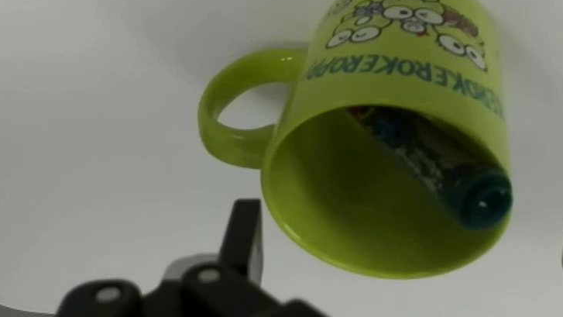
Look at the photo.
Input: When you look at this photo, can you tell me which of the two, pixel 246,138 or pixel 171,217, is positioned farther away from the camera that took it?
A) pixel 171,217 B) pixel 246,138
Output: A)
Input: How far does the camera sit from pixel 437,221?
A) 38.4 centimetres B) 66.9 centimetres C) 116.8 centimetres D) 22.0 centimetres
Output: D)
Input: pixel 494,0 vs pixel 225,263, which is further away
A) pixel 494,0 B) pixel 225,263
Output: A)
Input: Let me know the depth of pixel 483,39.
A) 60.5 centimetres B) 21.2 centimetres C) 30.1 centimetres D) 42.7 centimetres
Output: B)
